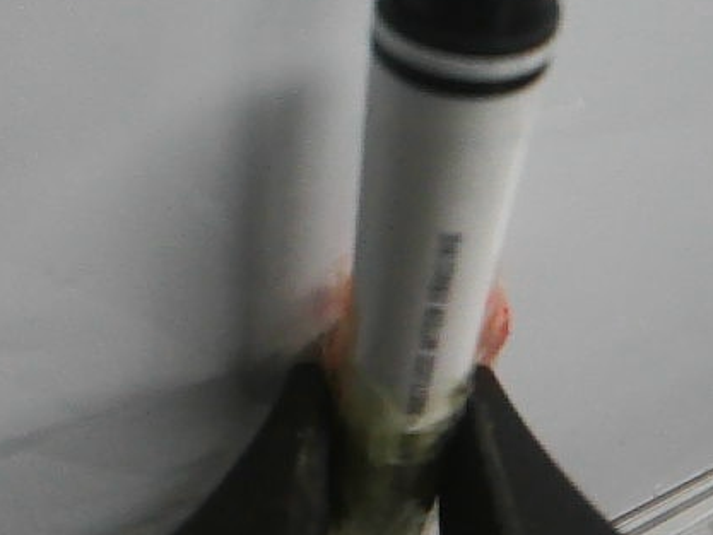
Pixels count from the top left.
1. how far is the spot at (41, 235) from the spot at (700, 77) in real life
8.9 cm
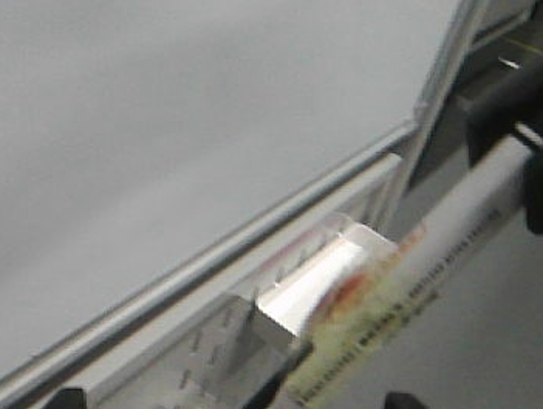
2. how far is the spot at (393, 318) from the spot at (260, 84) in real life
26.6 cm
